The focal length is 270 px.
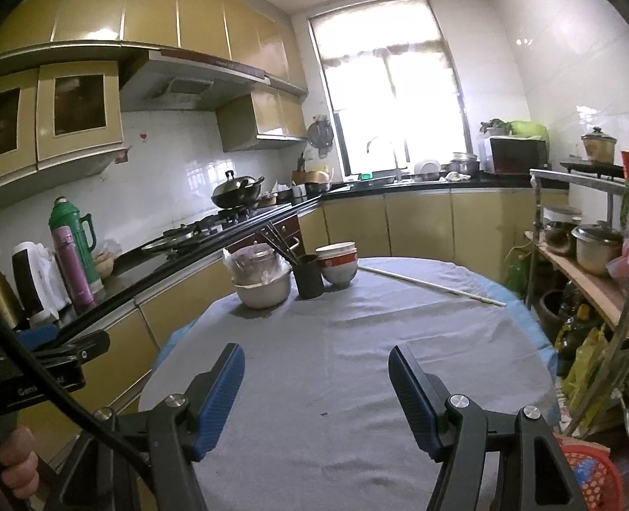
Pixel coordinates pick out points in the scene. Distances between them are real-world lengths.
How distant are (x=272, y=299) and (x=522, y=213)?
155.9cm

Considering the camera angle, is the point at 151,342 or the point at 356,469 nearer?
the point at 356,469

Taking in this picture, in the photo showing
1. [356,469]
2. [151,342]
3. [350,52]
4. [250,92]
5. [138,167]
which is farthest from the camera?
[350,52]

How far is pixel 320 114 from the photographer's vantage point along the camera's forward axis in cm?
214.6

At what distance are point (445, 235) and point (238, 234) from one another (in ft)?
4.026

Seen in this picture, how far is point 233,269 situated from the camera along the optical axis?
712 millimetres

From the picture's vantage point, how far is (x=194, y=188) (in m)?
1.519

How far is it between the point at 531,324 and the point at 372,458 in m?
0.407

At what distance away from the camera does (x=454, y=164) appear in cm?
170.5

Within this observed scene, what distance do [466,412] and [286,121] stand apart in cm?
221.1

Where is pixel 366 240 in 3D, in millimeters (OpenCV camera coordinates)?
(345, -101, 1776)

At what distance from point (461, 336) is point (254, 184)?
1.304 m

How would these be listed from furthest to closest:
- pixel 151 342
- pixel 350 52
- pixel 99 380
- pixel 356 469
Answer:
1. pixel 350 52
2. pixel 151 342
3. pixel 99 380
4. pixel 356 469

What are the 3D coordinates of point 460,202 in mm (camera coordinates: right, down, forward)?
(887, -338, 1443)

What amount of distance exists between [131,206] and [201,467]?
50.39 inches

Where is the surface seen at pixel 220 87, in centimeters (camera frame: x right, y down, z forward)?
(-54.6, -99.9, 128.5)

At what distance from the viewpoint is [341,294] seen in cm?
71.5

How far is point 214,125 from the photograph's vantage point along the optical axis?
5.454 ft

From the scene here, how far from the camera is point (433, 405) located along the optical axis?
2.82 inches

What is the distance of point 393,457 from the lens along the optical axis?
0.813ft

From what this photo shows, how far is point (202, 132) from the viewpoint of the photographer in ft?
5.113

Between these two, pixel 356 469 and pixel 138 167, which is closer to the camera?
pixel 356 469

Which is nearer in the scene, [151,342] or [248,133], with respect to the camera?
[151,342]
